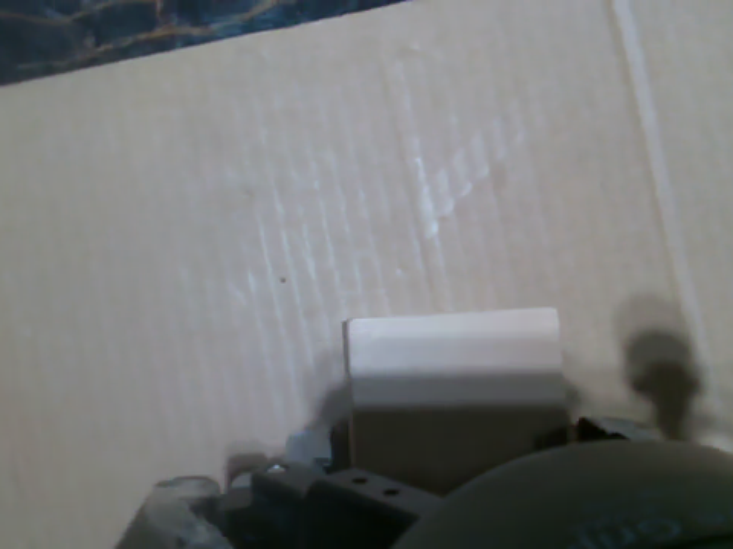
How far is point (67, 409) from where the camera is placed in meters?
0.25

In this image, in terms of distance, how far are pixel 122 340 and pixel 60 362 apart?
0.02m

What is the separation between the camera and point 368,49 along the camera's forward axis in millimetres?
258

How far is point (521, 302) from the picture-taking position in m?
0.26

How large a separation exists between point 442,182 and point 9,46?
0.556ft

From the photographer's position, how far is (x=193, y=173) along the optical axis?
0.831ft

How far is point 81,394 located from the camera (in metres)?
0.25

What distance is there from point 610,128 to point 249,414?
169 millimetres

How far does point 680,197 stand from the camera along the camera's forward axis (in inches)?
10.26

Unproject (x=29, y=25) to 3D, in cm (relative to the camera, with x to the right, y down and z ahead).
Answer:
(-12.6, -9.4, 25.6)

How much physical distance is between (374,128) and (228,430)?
0.12 meters

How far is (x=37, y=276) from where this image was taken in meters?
0.25

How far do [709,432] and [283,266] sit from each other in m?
0.17

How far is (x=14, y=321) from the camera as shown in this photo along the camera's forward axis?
0.25 metres

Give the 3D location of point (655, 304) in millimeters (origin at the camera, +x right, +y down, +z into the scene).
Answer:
(105, 11, 259)

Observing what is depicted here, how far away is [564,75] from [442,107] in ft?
0.15

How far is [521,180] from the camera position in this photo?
25.8 cm

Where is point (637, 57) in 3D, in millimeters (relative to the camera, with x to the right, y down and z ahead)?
(100, -80, 262)
